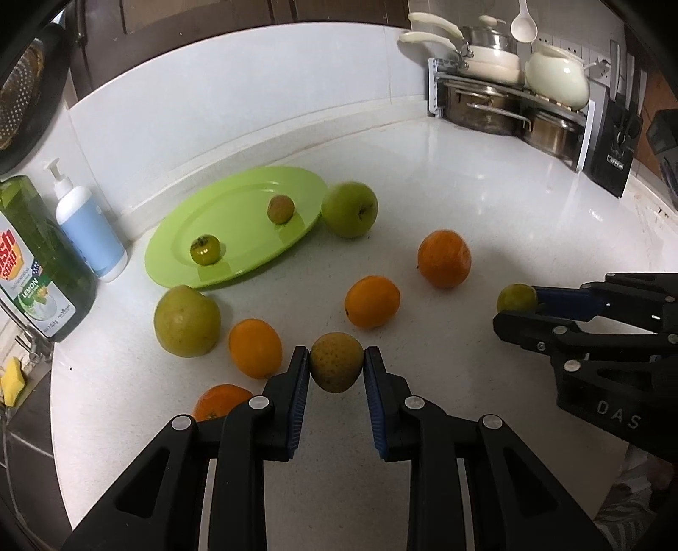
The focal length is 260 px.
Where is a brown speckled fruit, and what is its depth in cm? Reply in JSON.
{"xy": [281, 207], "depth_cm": 23.9}
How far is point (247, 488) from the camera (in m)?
0.042
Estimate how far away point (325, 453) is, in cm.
12.0
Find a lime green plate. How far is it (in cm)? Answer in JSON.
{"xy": [232, 207], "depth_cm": 29.6}
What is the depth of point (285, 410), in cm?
7.4
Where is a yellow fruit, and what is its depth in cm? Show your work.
Pixel: (337, 354)
Opposite edges: (336, 393), (337, 332)
Apparent size = √((337 − 336)² + (393 − 332)²) = 61 px
Real size ≈ 2.8 cm
Depth = focal length × real size ÷ apparent size = 260 × 2.8 ÷ 61 = 11.9 cm
